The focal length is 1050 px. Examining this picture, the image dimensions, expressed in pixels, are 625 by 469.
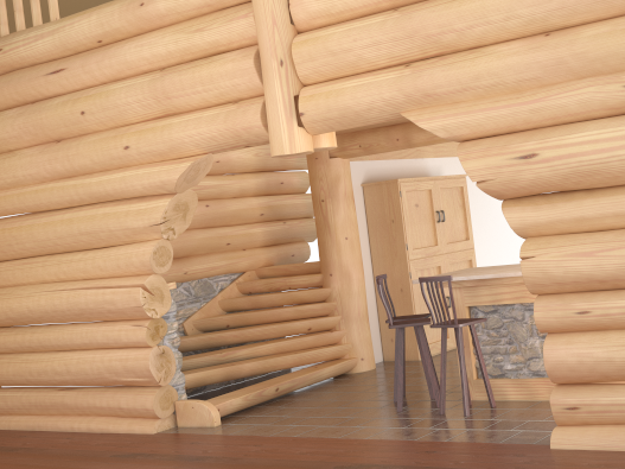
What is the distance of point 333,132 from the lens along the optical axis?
9920 millimetres

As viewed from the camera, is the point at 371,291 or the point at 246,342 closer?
the point at 246,342

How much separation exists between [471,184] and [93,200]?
7.10m

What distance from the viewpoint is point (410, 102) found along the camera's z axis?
28.7ft

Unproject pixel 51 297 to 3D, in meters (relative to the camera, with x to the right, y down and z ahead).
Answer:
(-2.86, 0.69, 11.66)

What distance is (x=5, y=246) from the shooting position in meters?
12.3

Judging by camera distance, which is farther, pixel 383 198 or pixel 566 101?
pixel 383 198

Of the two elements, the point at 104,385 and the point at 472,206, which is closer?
the point at 104,385

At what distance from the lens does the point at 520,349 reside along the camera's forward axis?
10186mm

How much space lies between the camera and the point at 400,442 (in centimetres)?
900

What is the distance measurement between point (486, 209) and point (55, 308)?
7.77 meters

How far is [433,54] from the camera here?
868 cm

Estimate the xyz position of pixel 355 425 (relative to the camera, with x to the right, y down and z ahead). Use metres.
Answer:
(0.41, 1.81, 9.98)

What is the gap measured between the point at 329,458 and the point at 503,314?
2.57 meters

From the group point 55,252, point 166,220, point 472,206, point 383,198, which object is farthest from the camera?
point 472,206

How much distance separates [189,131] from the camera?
405 inches

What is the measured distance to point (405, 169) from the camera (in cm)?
1505

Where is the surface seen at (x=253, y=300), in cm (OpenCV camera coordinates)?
(-76, 86, 1359)

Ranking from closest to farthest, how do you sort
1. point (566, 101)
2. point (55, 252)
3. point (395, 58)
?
point (566, 101) < point (395, 58) < point (55, 252)

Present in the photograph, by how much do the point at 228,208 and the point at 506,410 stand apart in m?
5.35

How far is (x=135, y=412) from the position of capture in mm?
11085

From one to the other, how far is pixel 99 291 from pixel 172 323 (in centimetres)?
84

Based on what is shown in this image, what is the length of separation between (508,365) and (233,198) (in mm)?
5068
